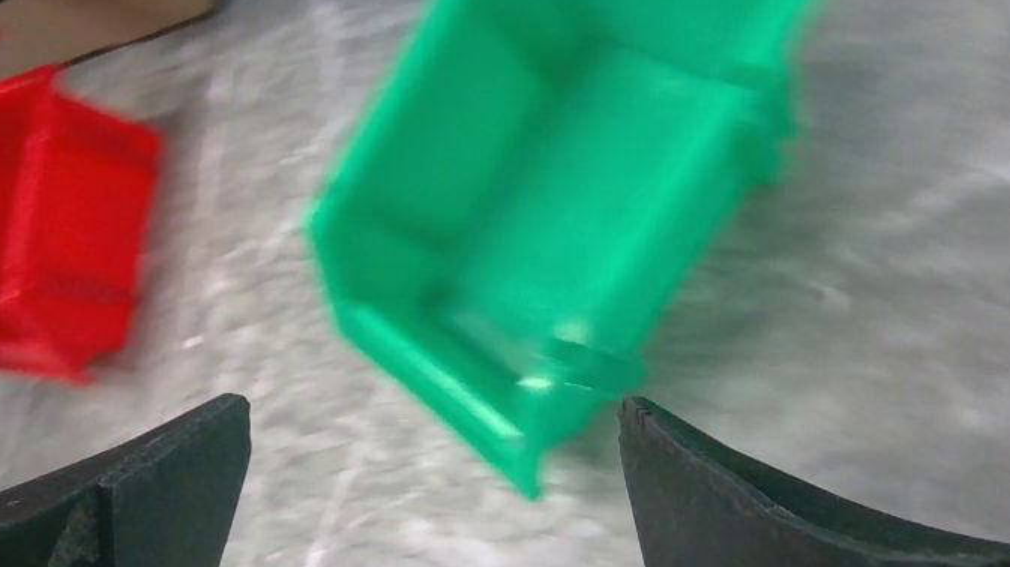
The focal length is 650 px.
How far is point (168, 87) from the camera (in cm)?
44.0
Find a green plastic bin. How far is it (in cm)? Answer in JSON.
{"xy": [578, 125], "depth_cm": 28.0}
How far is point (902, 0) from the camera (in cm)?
22.8
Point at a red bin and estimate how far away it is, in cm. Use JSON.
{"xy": [48, 167], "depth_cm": 36.4}
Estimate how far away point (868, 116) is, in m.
0.228
